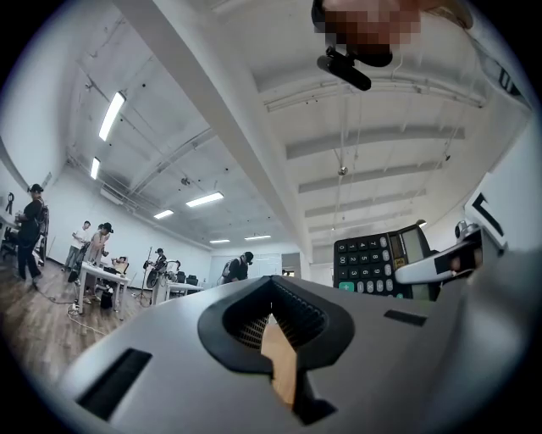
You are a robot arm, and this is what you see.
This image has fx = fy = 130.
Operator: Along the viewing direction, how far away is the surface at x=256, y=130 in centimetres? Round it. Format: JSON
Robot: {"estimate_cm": 125}
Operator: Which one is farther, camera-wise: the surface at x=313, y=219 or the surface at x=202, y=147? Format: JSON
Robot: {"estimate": "surface at x=313, y=219"}
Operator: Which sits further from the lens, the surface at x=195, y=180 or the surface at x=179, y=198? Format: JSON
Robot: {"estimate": "surface at x=179, y=198"}
